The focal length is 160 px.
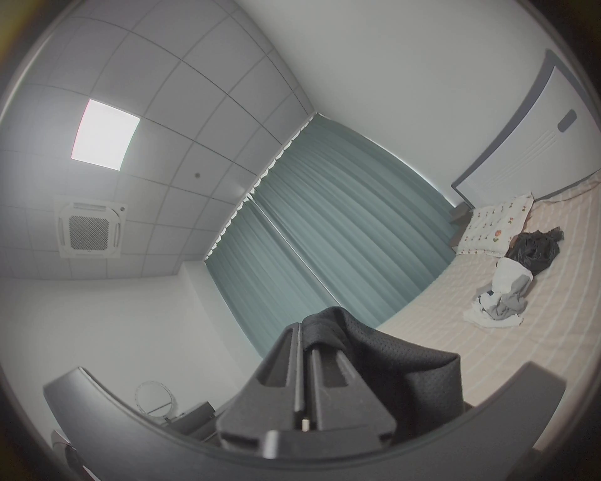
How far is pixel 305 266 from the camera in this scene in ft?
6.706

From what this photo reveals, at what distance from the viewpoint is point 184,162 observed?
1498 mm

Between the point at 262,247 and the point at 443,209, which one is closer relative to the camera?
the point at 443,209

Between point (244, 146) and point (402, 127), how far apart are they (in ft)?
5.967

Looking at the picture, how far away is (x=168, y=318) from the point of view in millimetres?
1999

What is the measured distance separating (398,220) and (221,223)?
2.668 meters

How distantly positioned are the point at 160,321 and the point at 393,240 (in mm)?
3421

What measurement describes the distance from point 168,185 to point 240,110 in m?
1.213

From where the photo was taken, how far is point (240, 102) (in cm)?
139.5

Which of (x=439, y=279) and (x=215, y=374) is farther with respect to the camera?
(x=215, y=374)

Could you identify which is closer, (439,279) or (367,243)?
(439,279)

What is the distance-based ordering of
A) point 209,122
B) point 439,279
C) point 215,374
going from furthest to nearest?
point 215,374 > point 209,122 > point 439,279

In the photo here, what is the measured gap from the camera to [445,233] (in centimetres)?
137.2

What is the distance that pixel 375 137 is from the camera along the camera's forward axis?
1610 mm

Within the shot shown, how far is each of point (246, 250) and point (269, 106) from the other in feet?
6.730

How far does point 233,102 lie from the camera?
1343 mm

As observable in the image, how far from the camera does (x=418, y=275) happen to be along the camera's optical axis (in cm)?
147.2

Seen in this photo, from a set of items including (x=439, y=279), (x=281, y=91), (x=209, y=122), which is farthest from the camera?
(x=281, y=91)

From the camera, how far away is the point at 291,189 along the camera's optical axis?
2198mm

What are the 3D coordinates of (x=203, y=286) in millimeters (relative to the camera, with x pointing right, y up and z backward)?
(-1709, -806, -2567)

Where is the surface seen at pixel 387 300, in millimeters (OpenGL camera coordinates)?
(965, -658, -1594)

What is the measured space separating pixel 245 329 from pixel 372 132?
131.32 inches

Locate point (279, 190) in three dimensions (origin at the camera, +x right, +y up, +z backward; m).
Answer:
(-0.294, 0.728, -2.290)
